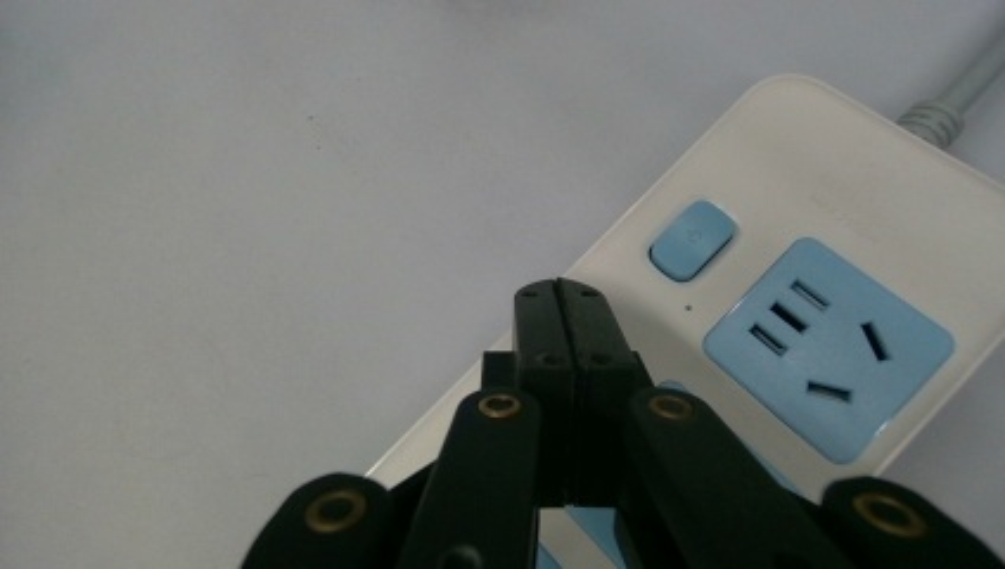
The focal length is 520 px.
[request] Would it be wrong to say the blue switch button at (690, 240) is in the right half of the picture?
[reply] no
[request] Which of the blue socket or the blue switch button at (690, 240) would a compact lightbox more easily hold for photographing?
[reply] the blue switch button
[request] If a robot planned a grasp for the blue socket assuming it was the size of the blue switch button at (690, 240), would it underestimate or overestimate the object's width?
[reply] underestimate
